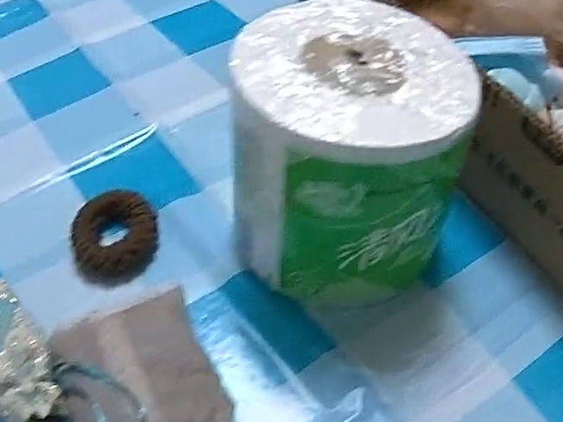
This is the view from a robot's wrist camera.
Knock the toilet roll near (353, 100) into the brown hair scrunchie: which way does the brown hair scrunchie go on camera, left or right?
left
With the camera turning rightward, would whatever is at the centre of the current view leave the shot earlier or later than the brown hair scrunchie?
later
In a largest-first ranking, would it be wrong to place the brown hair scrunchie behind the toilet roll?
no
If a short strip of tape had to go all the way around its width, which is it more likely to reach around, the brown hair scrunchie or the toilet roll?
the brown hair scrunchie
